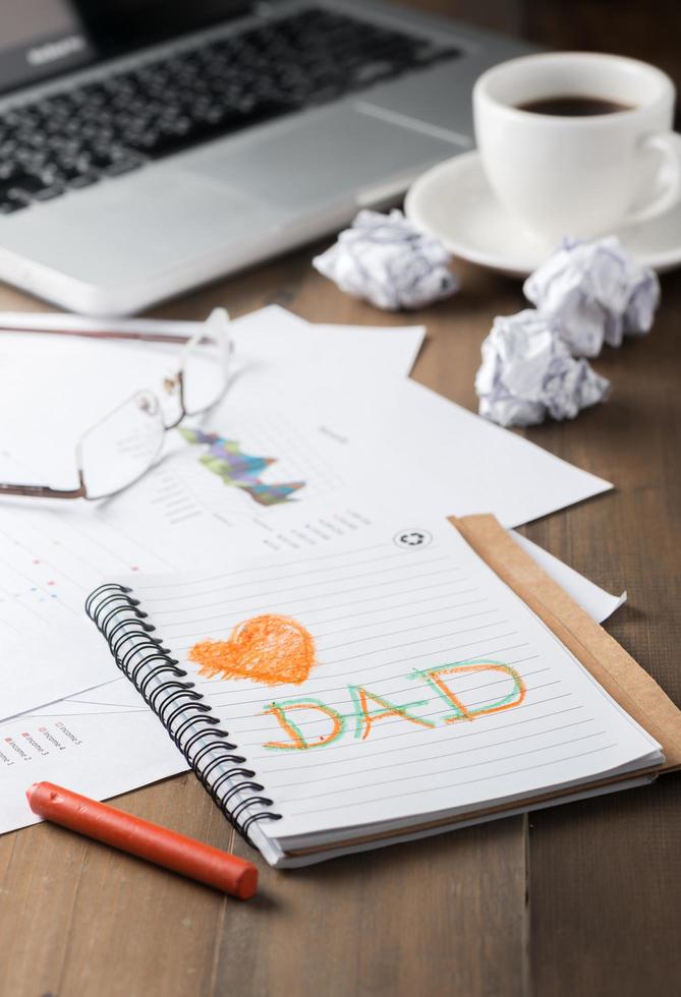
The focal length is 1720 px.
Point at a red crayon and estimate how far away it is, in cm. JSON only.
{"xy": [145, 839], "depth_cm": 48.9}
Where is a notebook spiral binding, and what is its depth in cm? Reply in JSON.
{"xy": [177, 705], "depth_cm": 52.6}
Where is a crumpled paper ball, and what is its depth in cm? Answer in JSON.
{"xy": [388, 262], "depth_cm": 74.6}
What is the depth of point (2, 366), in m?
0.73
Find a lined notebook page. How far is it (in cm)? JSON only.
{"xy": [387, 683], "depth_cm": 53.2}
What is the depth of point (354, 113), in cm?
88.2
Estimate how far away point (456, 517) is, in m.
0.61
